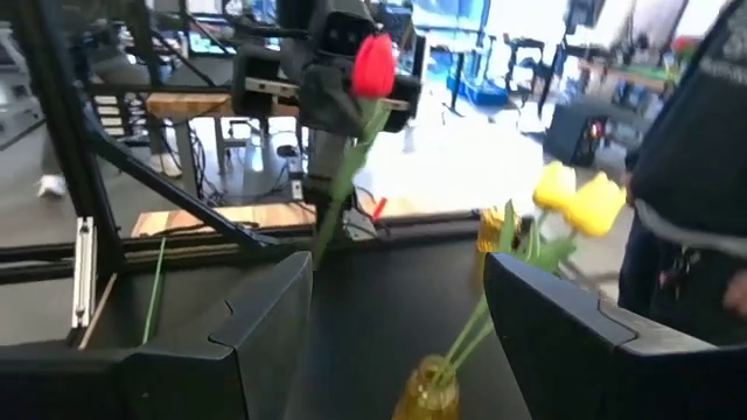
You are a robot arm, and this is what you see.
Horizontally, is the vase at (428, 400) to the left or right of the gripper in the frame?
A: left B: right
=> B
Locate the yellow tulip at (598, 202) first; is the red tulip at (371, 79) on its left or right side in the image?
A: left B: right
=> A
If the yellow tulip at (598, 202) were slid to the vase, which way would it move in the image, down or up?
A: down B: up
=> A
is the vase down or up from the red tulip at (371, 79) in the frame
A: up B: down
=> B
